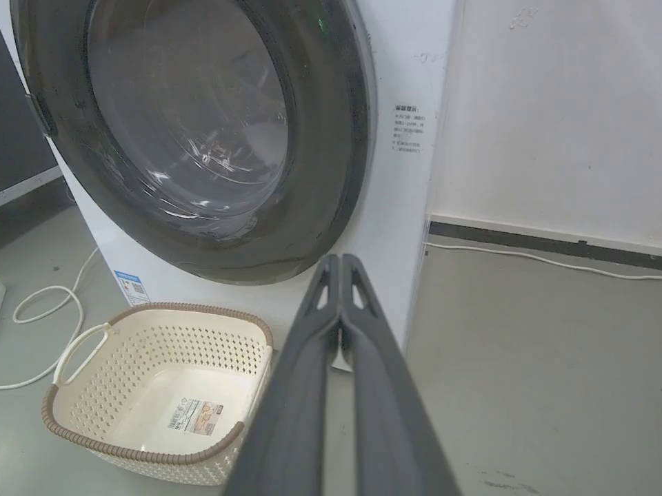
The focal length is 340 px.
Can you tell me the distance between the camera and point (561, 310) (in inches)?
29.68

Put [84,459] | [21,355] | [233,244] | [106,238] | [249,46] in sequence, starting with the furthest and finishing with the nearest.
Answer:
1. [21,355]
2. [106,238]
3. [84,459]
4. [233,244]
5. [249,46]

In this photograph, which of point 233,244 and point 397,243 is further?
point 233,244

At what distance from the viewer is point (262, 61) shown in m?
0.383

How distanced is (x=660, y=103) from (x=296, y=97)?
81.1 centimetres

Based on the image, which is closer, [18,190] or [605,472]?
[605,472]

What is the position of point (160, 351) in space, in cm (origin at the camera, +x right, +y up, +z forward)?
(-32.5, -19.8, 63.8)

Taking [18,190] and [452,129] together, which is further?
[18,190]

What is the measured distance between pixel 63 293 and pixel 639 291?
1.442 meters

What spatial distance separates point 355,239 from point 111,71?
1.327 feet

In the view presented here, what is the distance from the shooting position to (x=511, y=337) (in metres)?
0.704

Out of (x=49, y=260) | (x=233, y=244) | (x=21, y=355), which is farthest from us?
(x=49, y=260)

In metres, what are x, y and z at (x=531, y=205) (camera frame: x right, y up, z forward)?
(0.514, 0.109, 0.857)

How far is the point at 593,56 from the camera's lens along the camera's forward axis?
0.655 m

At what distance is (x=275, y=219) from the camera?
0.413 m

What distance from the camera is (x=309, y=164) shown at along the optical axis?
0.347 m

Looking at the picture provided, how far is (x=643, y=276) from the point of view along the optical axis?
822mm

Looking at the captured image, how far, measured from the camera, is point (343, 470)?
20.12 inches

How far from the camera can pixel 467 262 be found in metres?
0.909

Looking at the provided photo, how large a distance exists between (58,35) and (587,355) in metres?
1.009

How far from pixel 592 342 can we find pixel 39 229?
162.7 centimetres

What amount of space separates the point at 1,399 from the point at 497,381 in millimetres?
945

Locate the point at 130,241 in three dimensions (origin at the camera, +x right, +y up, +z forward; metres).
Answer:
(-0.366, 0.012, 0.611)
